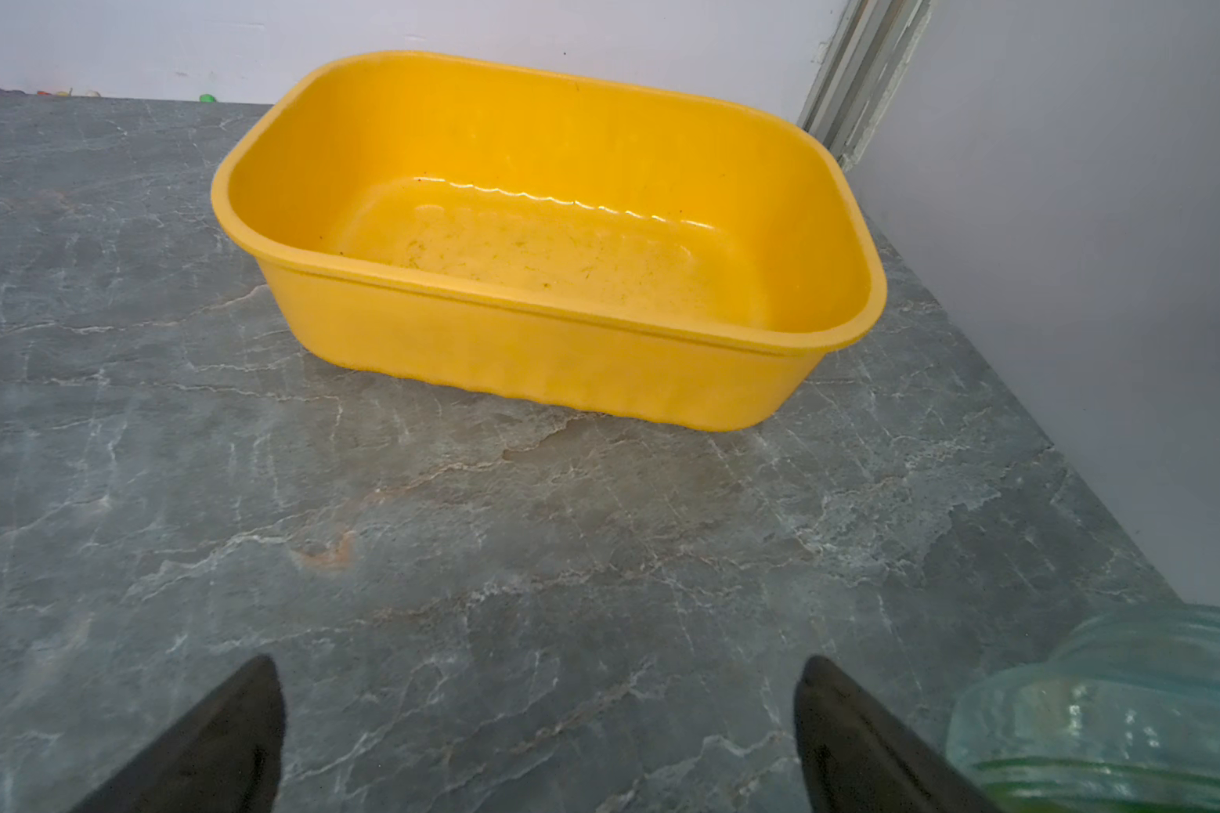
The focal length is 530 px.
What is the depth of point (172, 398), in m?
0.204
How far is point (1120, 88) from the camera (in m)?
0.254
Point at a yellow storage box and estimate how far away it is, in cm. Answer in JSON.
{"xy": [517, 233], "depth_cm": 29.0}
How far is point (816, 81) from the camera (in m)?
0.376
